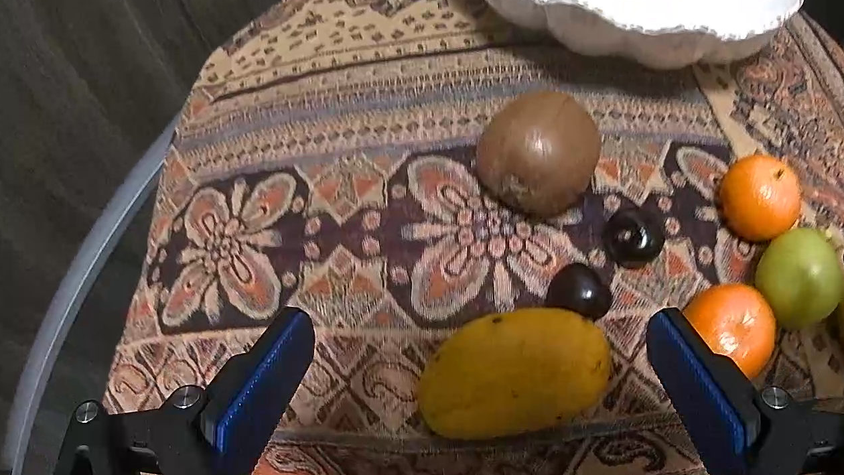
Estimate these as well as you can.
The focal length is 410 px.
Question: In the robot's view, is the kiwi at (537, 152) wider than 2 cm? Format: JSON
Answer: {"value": true}

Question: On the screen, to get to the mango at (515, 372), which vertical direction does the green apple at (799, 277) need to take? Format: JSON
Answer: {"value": "down"}

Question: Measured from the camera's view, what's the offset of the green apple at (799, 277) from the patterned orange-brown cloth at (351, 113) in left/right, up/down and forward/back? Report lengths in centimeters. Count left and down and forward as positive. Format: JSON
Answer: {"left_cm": -22.3, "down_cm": 8.8, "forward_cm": -10.9}

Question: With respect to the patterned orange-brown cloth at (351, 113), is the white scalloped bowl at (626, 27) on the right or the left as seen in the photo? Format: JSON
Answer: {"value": "right"}

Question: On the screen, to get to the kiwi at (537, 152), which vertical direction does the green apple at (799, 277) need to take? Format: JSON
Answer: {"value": "up"}

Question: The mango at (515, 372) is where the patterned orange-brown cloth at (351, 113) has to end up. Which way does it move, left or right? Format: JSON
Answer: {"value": "right"}

